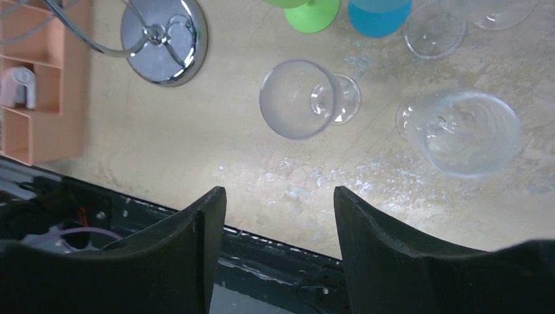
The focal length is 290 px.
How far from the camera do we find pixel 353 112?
383mm

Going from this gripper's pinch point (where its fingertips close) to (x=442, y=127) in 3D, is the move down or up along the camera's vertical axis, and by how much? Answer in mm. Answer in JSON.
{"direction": "up", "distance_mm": 40}

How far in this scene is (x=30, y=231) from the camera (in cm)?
46.9

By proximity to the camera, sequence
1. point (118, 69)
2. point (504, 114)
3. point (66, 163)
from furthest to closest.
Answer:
point (66, 163)
point (118, 69)
point (504, 114)

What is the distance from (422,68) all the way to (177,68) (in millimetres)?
342

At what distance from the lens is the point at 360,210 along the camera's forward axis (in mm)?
104

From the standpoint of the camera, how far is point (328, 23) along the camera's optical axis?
36.8 cm

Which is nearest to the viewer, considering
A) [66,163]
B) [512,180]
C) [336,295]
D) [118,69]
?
[512,180]

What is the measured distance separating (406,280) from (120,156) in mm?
559

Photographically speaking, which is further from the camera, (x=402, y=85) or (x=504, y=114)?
(x=402, y=85)

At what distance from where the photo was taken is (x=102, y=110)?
1.662 feet

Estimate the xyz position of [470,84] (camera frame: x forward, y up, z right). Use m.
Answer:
(0.337, 0.093, 0.225)

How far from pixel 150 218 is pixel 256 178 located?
0.751 feet

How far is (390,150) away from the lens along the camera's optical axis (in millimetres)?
379

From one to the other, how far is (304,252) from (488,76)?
34.0 centimetres

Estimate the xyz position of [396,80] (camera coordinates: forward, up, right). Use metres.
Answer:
(0.360, 0.103, 0.145)

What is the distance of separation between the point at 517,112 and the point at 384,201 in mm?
188

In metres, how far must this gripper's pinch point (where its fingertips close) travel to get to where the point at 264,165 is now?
0.288

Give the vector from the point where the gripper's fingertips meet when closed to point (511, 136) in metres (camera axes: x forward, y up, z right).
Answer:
(0.037, 0.032, 0.154)

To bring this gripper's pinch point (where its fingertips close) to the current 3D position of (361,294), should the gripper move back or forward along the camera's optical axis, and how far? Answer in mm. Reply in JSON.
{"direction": "back", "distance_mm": 54}

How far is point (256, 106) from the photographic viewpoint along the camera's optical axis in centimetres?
42.2

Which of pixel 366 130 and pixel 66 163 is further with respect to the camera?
pixel 66 163

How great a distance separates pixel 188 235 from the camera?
87 mm

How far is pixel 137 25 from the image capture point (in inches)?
16.80

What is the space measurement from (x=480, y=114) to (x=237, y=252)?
15.79 inches

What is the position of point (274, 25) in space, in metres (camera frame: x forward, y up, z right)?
(0.391, 0.188, -0.012)

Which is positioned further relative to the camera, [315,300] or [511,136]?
[315,300]
